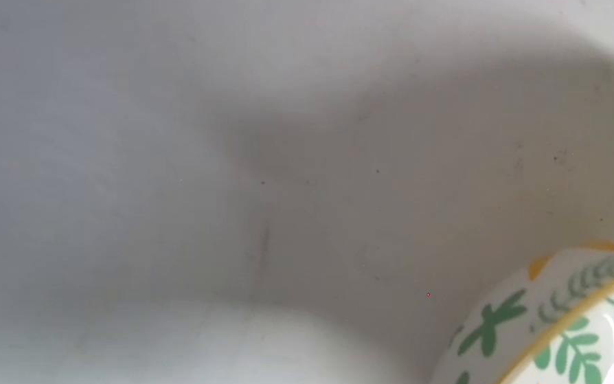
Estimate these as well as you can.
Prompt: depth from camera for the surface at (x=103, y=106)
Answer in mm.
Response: That's 103 mm.

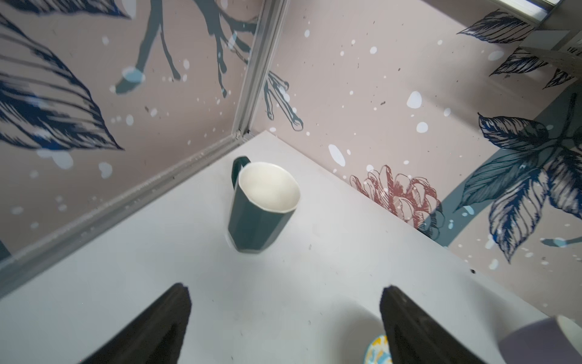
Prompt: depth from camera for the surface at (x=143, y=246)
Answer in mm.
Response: That's 262 mm.

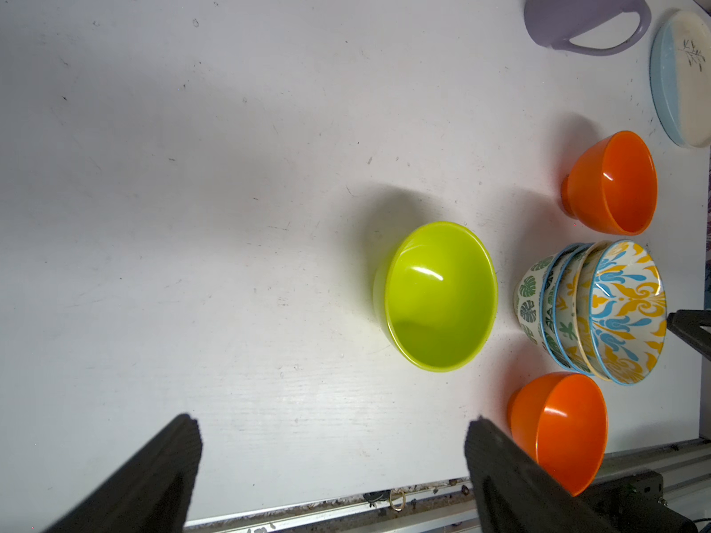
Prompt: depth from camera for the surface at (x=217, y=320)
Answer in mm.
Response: That's 223 mm.

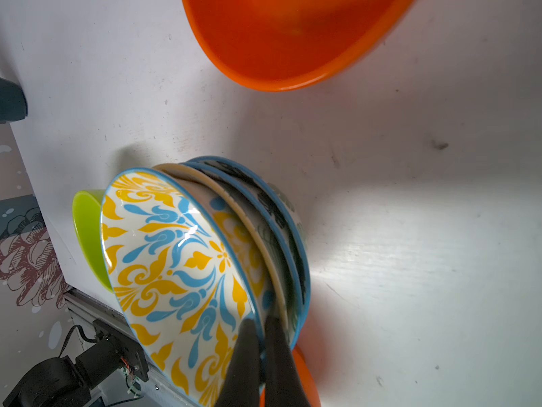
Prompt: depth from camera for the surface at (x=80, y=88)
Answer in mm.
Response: That's 283 mm.

